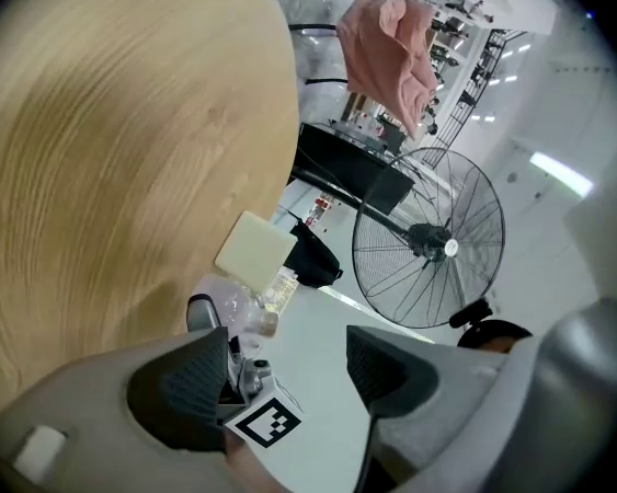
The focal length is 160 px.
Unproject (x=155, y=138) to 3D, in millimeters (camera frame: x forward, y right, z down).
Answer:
(82, -114, -83)

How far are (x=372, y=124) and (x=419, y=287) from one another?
2892mm

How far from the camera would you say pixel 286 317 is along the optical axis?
1030 mm

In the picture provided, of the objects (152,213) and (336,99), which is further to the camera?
(336,99)

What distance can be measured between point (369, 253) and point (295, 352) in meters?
0.738

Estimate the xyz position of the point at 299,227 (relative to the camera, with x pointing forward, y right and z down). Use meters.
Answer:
(1.241, -0.066, -0.146)

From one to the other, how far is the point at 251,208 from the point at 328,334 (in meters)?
1.026

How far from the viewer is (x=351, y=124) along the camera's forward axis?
247.3 cm

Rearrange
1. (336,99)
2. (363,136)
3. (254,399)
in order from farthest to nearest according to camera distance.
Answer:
(363,136), (336,99), (254,399)

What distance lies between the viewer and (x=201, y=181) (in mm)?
154

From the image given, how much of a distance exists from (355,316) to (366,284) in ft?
2.225

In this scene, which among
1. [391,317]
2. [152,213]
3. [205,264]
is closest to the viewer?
[152,213]

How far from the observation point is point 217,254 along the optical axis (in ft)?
0.880

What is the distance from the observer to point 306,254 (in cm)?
116.1

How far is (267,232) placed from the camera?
272 mm

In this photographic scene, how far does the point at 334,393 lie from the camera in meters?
0.801

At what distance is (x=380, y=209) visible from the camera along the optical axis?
2.087 feet

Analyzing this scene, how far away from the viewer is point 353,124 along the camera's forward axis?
8.073 ft

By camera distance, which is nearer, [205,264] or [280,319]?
[205,264]

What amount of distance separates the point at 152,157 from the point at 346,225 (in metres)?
1.879

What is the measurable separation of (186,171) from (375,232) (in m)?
0.652

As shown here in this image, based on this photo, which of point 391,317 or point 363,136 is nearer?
point 391,317

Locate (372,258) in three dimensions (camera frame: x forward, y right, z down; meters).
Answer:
(0.656, 0.259, 0.046)
